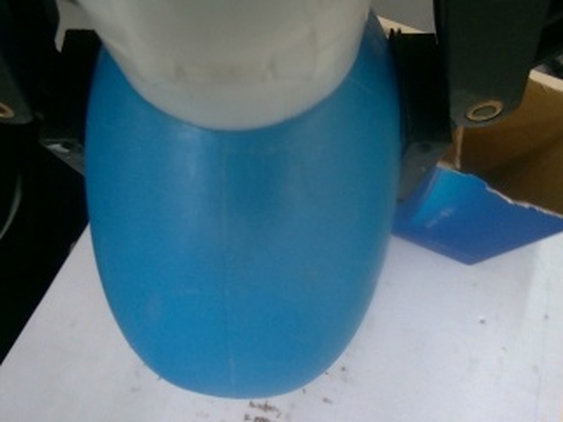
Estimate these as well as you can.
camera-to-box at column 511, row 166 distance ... 14.5 in
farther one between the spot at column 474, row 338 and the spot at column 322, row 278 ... the spot at column 474, row 338
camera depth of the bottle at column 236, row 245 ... 2.6 in
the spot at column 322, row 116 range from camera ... 2.5 in
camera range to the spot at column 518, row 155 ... 13.8 in
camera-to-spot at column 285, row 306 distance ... 2.8 in
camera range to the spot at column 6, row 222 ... 16.8 in
